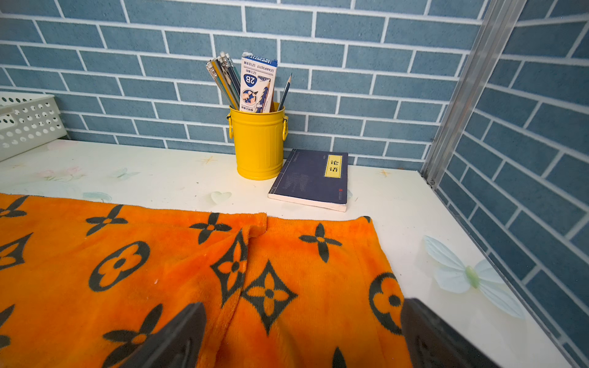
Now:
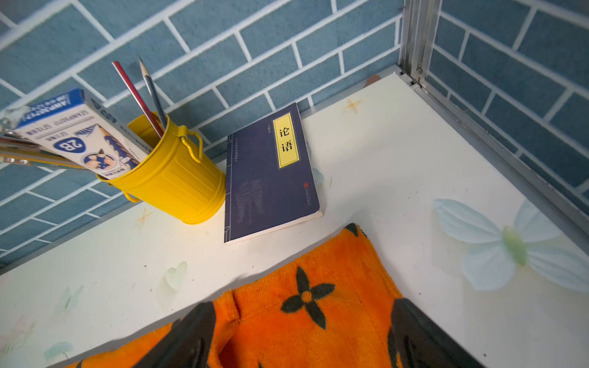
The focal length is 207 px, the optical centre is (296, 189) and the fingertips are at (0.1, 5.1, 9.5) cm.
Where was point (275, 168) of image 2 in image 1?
[321, 175]
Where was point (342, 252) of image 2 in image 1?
[354, 229]
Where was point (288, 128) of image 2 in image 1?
[338, 162]
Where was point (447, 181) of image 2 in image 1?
[436, 231]
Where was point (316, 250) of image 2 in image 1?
[335, 221]
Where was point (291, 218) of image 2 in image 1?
[324, 201]
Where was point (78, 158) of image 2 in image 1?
[244, 88]
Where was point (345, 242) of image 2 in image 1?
[359, 224]
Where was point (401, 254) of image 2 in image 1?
[393, 250]
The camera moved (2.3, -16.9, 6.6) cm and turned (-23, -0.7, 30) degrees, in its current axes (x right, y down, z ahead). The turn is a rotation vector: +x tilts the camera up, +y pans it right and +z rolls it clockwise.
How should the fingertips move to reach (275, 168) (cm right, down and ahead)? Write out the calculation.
Same point in image 1: (321, 175)
Lens distortion: small
Corrected for the turn = (321, 175) rotated by (23, 0.7, -30) degrees = (292, 75)
Disparity in y = 75 - 168 = -93 px
Pixels from centre = 75 - 189 = -114 px
Depth = (focal length * move down - pixels from centre * move ahead) / disparity = (207 * (-16.9) - (-114) * 6.6) / (-93) = (-3498.3 - (-752.4)) / (-93) = -2745.9 / (-93) = 29.5 cm
Right of the camera = (x - centre x) * depth / focal length = (275 - 296) * 29.5 / 207 = -3.0 cm
Down from the camera = (y - centre y) * depth / focal length = (168 - 189) * 29.5 / 207 = -3.0 cm
Offset = (right, down, depth) - fingertips = (-3.0, -3.0, 29.5) - (0.1, 5.1, 9.5) = (-3.1, -8.1, 20.0) cm
Between the fingers? no
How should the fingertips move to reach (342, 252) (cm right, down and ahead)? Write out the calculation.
Same point in image 1: (354, 229)
Lens distortion: small
Corrected for the turn = (354, 229) rotated by (23, 0.7, -30) degrees = (349, 112)
Disparity in y = 112 - 252 = -140 px
Pixels from centre = 112 - 189 = -77 px
Depth = (focal length * move down - pixels from centre * move ahead) / disparity = (207 * (-16.9) - (-77) * 6.6) / (-140) = (-3498.3 - (-508.2)) / (-140) = -2990.1 / (-140) = 21.4 cm
Right of the camera ~ 4.8 cm
Down from the camera ~ 6.1 cm
Offset = (right, down, depth) - fingertips = (4.8, 6.1, 21.4) - (0.1, 5.1, 9.5) = (4.7, 1.0, 11.9) cm
Between the fingers? no
